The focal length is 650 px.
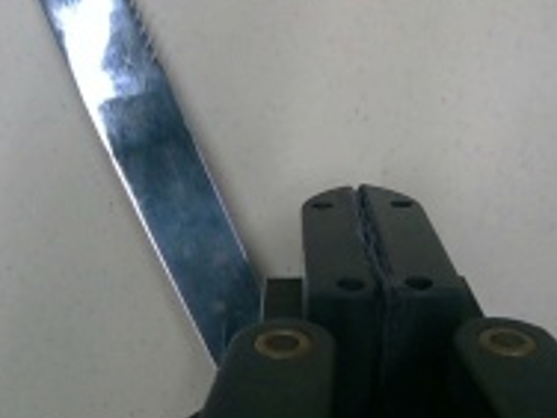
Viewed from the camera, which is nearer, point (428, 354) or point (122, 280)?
point (428, 354)

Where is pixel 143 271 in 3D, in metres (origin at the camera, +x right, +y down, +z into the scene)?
(-0.024, 0.011, 0.118)

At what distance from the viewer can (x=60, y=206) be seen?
0.119m

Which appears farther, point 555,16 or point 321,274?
point 555,16

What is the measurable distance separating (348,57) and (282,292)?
0.160 ft

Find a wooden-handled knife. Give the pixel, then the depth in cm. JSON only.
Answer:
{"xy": [143, 134], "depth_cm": 11.9}

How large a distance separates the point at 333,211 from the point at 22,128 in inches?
2.40

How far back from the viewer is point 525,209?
11.6 cm

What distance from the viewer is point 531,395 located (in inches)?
2.52

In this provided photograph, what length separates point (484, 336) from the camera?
74mm

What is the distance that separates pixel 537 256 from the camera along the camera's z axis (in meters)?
0.115

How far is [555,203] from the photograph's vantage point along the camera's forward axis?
0.115m

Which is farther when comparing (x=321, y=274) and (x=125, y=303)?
(x=125, y=303)

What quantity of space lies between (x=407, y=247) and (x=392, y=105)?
0.039m

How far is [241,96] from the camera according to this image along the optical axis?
11.9cm

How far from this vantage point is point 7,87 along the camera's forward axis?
121 mm

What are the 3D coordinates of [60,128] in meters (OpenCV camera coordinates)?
(-0.039, -0.014, 0.120)

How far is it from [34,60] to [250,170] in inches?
1.73
